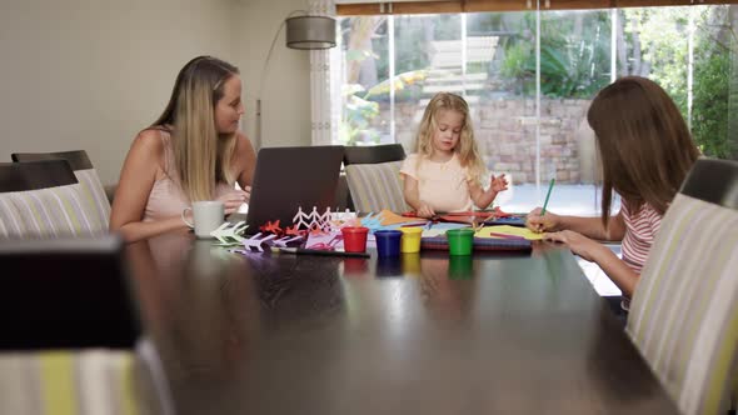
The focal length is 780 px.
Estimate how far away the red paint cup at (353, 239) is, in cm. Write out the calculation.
Edges: (355, 226), (355, 253)
Physical size ≈ 6.4 cm
Size in the image = 253 - 226 = 27 px
Distance = focal length × physical size / size in the image = 780 × 6.4 / 27 = 184.9 cm
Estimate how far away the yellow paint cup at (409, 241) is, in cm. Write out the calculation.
Edges: (411, 226), (411, 253)
Physical size ≈ 6.3 cm
Size in the image = 253 - 226 = 27 px
Distance = focal length × physical size / size in the image = 780 × 6.3 / 27 = 182.0 cm
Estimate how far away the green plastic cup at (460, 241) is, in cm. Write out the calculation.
Edges: (460, 227), (460, 256)
Physical size ≈ 6.4 cm
Size in the image = 256 - 227 = 29 px
Distance = focal length × physical size / size in the image = 780 × 6.4 / 29 = 172.1 cm
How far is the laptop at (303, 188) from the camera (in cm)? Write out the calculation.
Edges: (251, 189), (337, 189)
Physical size ≈ 22.5 cm
Size in the image = 337 - 251 = 86 px
Distance = focal length × physical size / size in the image = 780 × 22.5 / 86 = 204.1 cm
